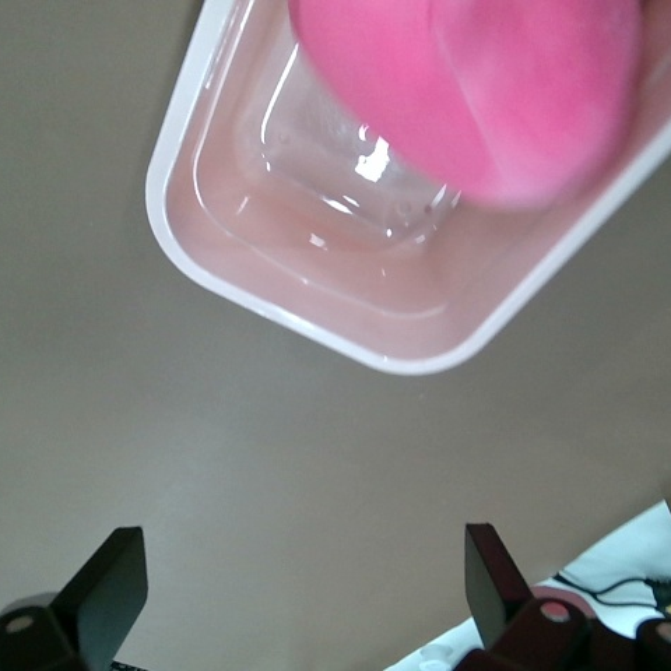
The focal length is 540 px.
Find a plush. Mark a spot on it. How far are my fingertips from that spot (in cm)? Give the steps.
Where the fingertips would meet: at (306, 534), depth ≈ 16.4 cm
Plush: at (501, 98), depth ≈ 26.3 cm
Forward = object depth − fingertip depth = 26.3 − 16.4 = 9.9 cm
Right of the fingertips ≈ 8.9 cm
Down from the fingertips ≈ -17.7 cm
Straight-line distance = √(forward² + right² + down²) = √(9.9² + 8.9² + (-17.7)²) = 22.1 cm
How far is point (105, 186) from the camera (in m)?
0.463
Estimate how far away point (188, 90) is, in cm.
27.3
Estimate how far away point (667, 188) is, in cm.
43.3
